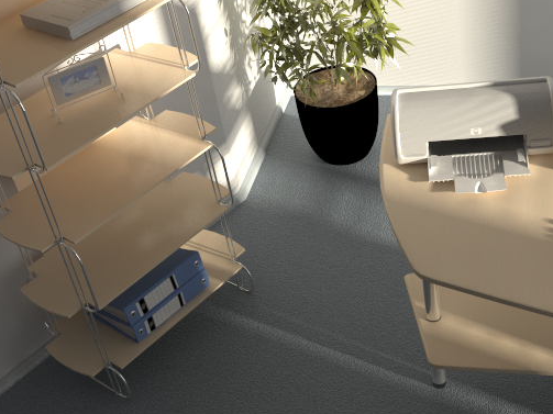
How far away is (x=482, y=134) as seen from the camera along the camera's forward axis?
2.50 metres

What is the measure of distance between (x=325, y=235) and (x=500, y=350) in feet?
3.62

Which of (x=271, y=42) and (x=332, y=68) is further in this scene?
(x=332, y=68)

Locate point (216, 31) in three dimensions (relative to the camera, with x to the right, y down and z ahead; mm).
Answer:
(-218, -640, 3583)

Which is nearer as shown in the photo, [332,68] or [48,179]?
[48,179]

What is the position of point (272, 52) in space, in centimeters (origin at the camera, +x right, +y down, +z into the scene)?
(-1, -58, 366)

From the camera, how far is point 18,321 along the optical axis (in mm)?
3206

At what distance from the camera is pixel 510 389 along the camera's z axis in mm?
2853

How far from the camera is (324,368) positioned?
3.05 meters

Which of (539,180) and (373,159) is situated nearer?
(539,180)

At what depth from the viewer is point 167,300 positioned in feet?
10.3

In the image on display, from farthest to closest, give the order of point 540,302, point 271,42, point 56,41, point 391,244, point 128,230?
point 271,42 > point 391,244 > point 128,230 > point 56,41 > point 540,302

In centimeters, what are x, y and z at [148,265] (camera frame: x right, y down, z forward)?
(-38, 18, 299)

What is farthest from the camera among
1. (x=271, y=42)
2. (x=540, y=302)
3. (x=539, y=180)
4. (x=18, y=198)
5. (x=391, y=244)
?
(x=271, y=42)

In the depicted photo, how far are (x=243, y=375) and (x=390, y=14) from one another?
70.1 inches

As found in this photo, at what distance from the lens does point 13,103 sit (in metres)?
2.95

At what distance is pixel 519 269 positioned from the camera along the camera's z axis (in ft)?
7.18

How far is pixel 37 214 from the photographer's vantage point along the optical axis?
2.86 meters

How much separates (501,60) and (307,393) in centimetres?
185

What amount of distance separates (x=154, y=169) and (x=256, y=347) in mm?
682

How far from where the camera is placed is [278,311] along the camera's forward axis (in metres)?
3.30

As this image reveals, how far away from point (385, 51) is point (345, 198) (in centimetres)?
58

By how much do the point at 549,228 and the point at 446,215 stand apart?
253mm
